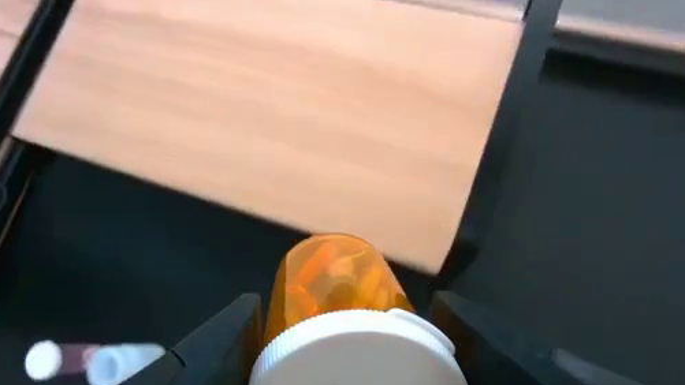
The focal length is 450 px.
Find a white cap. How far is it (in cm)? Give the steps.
Location: (43, 361)
Edge pixels: (43, 341), (43, 380)
Size in the image = 380 - 341 = 39 px
True size ≈ 2.8 cm
Depth = focal length * true size / size in the image = 450 * 2.8 / 39 = 32.3 cm
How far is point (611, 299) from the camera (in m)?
0.31
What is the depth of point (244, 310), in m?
0.09
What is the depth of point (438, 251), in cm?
29.8
